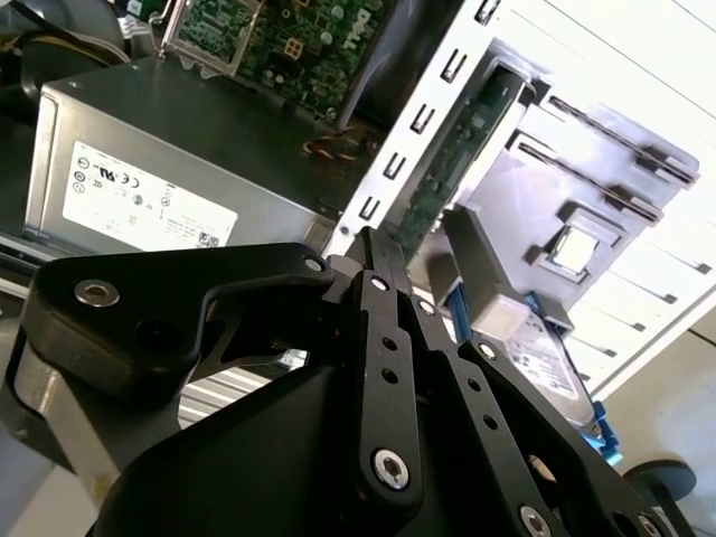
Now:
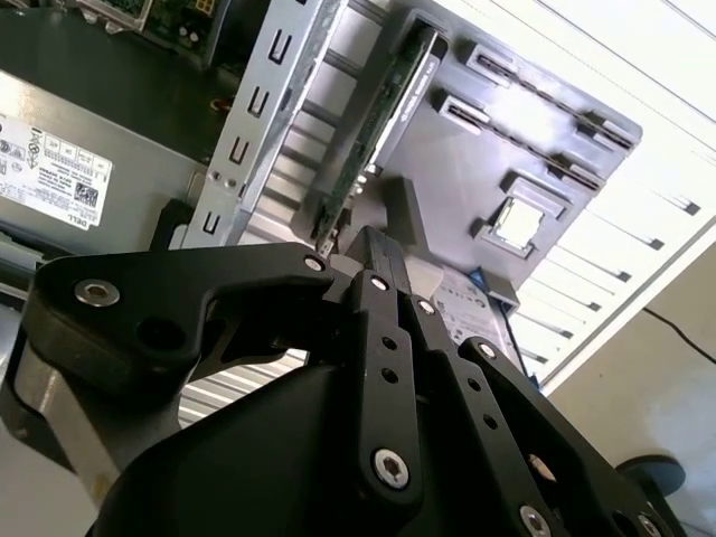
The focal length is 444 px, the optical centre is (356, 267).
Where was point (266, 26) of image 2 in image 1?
[413, 101]
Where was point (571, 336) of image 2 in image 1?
[614, 355]
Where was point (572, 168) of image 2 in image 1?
[632, 200]
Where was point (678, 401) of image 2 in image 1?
[690, 406]
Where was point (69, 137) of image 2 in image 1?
[200, 191]
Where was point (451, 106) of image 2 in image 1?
[521, 144]
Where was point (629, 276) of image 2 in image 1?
[675, 299]
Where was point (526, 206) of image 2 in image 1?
[582, 234]
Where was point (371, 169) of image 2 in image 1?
[451, 207]
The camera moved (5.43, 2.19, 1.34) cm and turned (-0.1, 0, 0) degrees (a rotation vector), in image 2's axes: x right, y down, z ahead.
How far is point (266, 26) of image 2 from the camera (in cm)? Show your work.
Match in image 1: (413, 101)
Lens distortion: small
Without the rotation = (413, 101) rotated by (0.1, 0, 0) degrees = (413, 100)
Disparity in x = 413 - 266 = 147 px
Pixels from centre = 413 - 356 = 57 px
Depth = (focal length * move right - pixels from centre * move ahead) / disparity = (444 * 5.43 - 57 * 1.34) / 147 = (2410.92 - 76.38) / 147 = 2334.54 / 147 = 15.9 cm
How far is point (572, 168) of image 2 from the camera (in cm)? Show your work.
Match in image 1: (632, 200)
Lens distortion: small
Without the rotation = (632, 200) rotated by (0.1, 0, 0) degrees = (632, 199)
Disparity in x = 632 - 572 = 60 px
Pixels from centre = 632 - 356 = 276 px
Depth = (focal length * move right - pixels from centre * move ahead) / disparity = (444 * 5.43 - 276 * 1.34) / 60 = (2410.92 - 369.84) / 60 = 2041.08 / 60 = 34.0 cm
